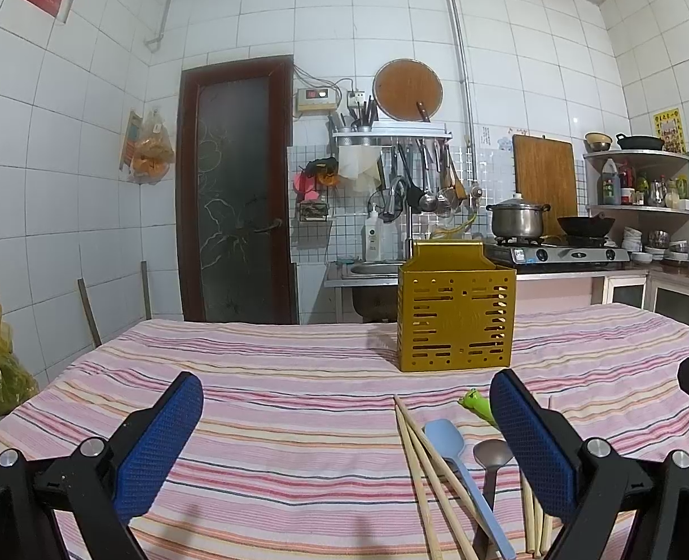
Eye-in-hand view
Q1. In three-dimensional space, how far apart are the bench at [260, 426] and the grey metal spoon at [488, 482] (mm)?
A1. 211 mm

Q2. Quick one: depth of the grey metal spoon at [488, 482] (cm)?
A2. 21.2 cm

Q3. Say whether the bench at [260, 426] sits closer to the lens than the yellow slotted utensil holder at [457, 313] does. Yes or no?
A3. yes

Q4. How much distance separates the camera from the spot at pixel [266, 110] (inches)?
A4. 65.3 in

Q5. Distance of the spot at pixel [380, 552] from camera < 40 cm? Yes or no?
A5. yes

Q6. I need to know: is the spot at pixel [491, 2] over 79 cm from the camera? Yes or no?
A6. yes

